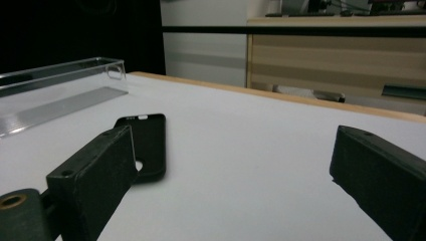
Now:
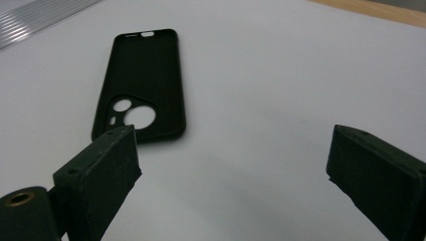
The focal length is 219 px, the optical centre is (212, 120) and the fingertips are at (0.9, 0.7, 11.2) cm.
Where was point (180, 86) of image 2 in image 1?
[164, 147]
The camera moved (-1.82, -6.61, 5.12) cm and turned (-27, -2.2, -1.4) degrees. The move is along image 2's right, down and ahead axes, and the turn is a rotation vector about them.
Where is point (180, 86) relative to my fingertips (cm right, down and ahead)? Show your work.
Match in image 1: (164, 147)
Lens distortion: small
Corrected for the turn = (164, 147) rotated by (27, 2.2, 1.4) degrees = (171, 39)
Shift in y = 39 − 86 = -47 px
Pixels from centre = 39 − 120 = -81 px
Depth = (focal length × move down − pixels from centre × move ahead) ÷ shift = (219 × (-6.61) − (-81) × 5.12) ÷ (-47) = (-1447.59 − (-414.72)) ÷ (-47) = -1032.87 ÷ (-47) = 22.0 cm
Right of the camera = (x − centre x) × depth ÷ focal length = (180 − 212) × 22.0 ÷ 219 = -3.2 cm
Down from the camera = (y − centre y) × depth ÷ focal length = (86 − 120) × 22.0 ÷ 219 = -3.4 cm
From the fingertips = (right, down, depth) − fingertips = (-3.2, -3.4, 22.0) − (0.9, 0.7, 11.2) = (-4.1, -4.1, 10.8) cm
Is that point where the fingertips would close? no
